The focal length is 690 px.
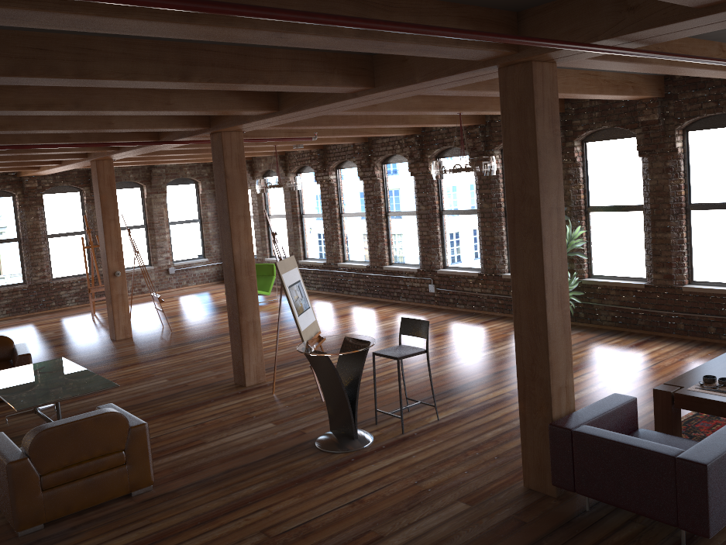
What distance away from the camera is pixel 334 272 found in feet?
48.3

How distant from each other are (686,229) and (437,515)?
19.4 feet

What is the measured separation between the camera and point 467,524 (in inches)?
186

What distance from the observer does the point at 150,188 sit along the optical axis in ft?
55.5

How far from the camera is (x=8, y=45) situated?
3877 mm

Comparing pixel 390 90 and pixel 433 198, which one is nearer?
pixel 390 90

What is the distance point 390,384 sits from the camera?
317 inches

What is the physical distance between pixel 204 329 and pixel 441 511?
795 cm

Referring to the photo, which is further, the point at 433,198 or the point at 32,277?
the point at 32,277

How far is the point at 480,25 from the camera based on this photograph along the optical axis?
4.25 metres

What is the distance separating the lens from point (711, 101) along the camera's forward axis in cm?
825

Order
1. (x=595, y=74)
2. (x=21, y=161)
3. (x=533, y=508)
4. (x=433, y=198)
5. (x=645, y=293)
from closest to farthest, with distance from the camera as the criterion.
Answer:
(x=533, y=508), (x=595, y=74), (x=645, y=293), (x=21, y=161), (x=433, y=198)

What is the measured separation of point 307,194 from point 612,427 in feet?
36.8

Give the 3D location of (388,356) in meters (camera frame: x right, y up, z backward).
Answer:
(0.24, -0.78, -6.50)

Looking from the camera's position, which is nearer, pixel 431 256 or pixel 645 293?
pixel 645 293

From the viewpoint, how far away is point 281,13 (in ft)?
8.62

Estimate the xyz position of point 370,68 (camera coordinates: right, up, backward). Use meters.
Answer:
(0.06, 1.68, -5.59)

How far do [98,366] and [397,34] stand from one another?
312 inches

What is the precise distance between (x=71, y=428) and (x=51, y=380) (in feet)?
7.39

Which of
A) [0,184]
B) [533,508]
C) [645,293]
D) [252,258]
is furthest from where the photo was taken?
[0,184]

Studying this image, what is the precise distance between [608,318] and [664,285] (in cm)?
98

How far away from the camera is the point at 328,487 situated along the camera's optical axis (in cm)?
547

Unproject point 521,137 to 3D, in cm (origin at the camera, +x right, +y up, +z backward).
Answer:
(110, 94, -475)
